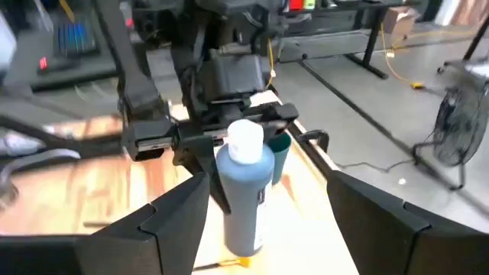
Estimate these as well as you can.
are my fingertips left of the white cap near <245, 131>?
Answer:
Nope
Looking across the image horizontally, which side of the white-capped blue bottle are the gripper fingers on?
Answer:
Right
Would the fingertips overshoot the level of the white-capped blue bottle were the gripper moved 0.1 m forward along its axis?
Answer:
Yep
